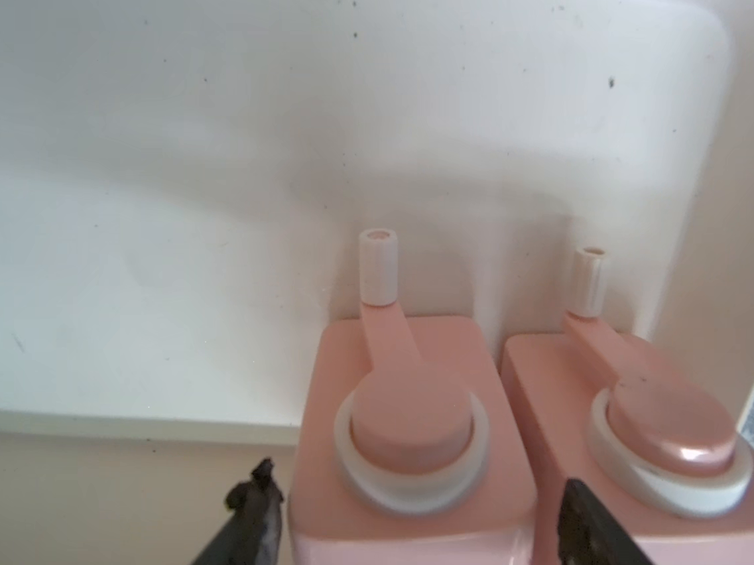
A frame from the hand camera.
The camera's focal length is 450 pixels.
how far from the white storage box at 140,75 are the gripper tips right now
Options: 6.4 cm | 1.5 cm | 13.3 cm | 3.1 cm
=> 13.3 cm
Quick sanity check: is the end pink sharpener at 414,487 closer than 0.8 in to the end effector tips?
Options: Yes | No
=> Yes
